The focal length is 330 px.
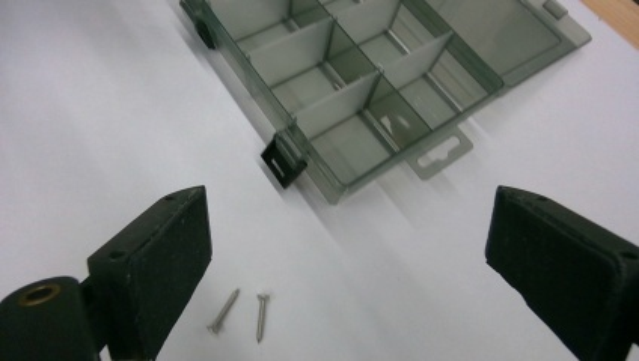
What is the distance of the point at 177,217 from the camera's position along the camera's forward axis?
7.8 centimetres

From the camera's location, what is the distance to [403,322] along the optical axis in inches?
7.22

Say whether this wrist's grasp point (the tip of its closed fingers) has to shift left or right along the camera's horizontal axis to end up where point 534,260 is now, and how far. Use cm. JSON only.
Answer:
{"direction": "right", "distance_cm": 4.2}

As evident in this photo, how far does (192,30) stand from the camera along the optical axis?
0.240 m

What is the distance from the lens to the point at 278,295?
18.1 centimetres

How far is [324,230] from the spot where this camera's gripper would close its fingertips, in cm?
8.8

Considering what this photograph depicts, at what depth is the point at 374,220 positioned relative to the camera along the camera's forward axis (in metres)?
0.203

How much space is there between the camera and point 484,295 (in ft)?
0.636

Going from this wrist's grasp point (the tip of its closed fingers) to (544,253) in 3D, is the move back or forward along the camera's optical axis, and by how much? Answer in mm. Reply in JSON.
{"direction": "back", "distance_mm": 38}

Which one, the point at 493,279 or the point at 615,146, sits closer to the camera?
the point at 493,279

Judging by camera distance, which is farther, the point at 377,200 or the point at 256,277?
the point at 377,200

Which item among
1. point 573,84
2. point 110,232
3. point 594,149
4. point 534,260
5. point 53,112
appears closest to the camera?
point 534,260

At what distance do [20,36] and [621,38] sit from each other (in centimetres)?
47.5

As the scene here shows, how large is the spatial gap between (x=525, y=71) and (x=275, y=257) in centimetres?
23.5

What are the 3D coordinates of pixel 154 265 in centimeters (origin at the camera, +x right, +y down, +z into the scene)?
(-3.4, 1.8, 6.8)

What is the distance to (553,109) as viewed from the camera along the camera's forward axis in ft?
0.822

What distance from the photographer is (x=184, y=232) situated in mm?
82

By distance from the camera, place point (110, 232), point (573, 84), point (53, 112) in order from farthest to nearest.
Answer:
point (573, 84)
point (53, 112)
point (110, 232)

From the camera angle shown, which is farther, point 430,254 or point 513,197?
point 430,254

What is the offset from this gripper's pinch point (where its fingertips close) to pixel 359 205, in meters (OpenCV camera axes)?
(0.017, 0.007, 0.093)

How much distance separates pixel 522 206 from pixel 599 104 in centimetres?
25.6

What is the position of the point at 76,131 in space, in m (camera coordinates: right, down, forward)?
(-0.151, -0.031, 0.202)

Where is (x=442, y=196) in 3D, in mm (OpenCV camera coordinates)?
(82, 10, 214)

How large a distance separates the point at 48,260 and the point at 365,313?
0.174m

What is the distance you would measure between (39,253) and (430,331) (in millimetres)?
218

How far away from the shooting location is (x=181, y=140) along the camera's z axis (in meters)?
0.208

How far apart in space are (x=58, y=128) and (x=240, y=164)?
0.377ft
